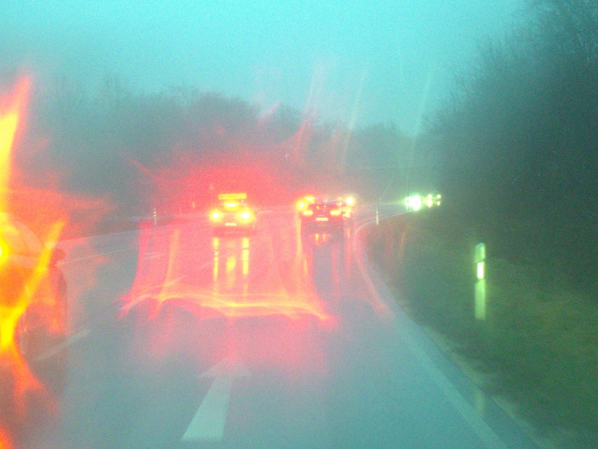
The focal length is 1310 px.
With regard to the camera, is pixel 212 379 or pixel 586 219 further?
pixel 586 219

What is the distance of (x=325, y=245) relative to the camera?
5332 cm

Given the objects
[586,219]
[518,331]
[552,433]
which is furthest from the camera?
[586,219]

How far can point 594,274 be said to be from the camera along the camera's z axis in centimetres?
2789

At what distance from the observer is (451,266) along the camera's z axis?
16.2 metres

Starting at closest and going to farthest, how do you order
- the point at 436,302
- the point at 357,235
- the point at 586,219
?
the point at 436,302 → the point at 586,219 → the point at 357,235

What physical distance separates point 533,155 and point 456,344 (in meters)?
27.6

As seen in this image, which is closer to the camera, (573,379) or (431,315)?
(573,379)

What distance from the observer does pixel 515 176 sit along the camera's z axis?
40729 millimetres

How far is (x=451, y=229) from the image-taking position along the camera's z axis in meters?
16.3

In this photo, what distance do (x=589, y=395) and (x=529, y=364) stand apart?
203 cm

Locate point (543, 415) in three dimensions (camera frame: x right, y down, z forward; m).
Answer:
(1.77, 1.37, 9.52)

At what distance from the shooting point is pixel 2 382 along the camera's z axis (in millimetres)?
11323

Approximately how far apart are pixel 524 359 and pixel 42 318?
476 cm

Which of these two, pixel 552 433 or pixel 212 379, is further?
pixel 212 379

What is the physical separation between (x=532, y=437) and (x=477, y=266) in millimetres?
7333

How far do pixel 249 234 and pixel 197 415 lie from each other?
4893 cm

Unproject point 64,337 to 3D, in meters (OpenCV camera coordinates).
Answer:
(-2.54, 1.21, 14.23)

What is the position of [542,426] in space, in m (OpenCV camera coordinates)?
(1.74, 1.43, 9.37)

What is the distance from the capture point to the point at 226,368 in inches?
470

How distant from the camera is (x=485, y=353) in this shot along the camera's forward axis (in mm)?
13503

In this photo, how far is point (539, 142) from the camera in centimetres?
4501

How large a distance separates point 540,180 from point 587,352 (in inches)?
1103
